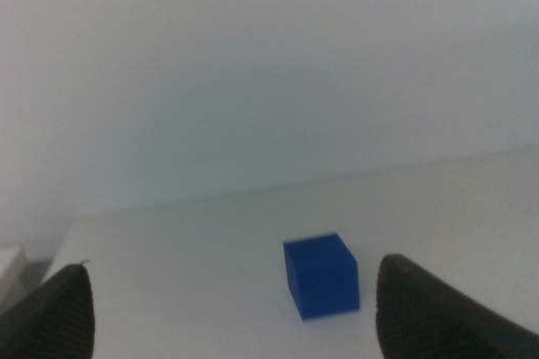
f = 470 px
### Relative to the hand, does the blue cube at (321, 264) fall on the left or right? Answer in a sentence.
In the photo, the blue cube at (321, 264) is found to the right of the gripper.

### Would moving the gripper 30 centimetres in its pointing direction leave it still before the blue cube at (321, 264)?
No

